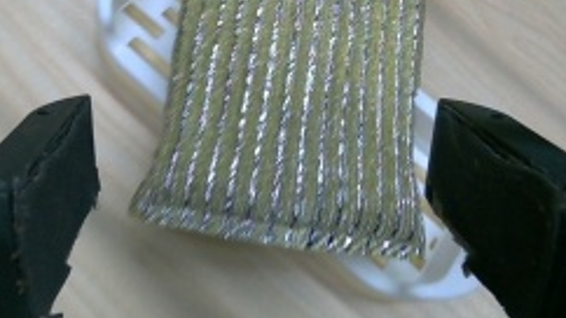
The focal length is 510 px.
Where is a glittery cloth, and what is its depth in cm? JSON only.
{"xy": [281, 171], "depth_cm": 15.3}
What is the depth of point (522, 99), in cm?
22.3
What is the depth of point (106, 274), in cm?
16.7
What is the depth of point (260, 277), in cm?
17.6
